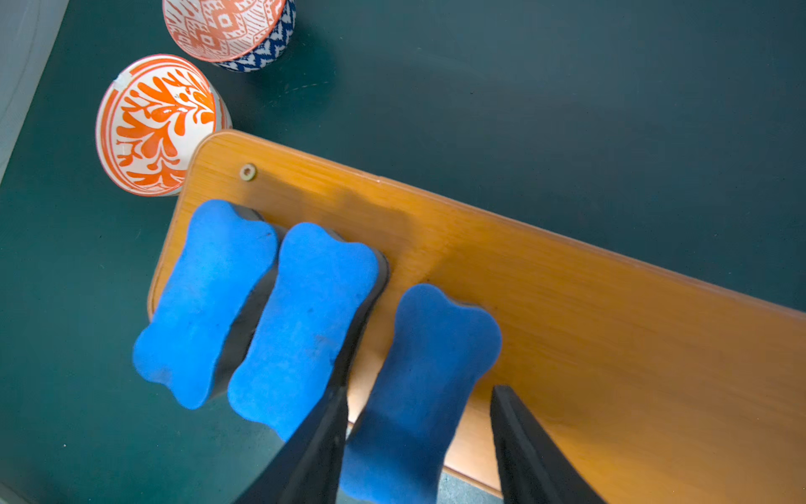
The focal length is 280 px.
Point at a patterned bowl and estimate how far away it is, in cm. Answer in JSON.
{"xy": [236, 34], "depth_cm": 28.4}
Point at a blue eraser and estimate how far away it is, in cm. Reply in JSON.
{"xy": [191, 345], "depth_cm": 10.4}
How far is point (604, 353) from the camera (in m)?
0.106
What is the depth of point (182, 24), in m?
0.256
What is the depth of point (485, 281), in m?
0.114
